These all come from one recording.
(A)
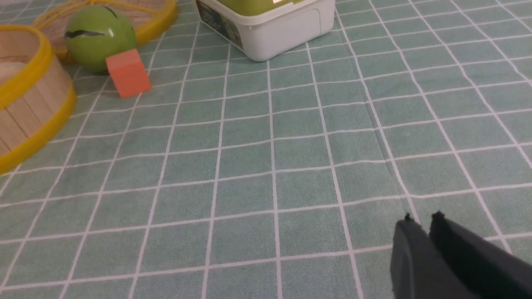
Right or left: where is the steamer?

left

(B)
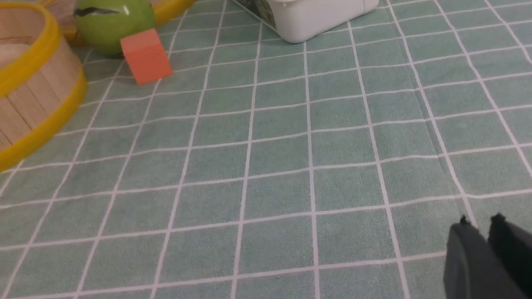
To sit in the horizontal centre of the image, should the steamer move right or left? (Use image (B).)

right

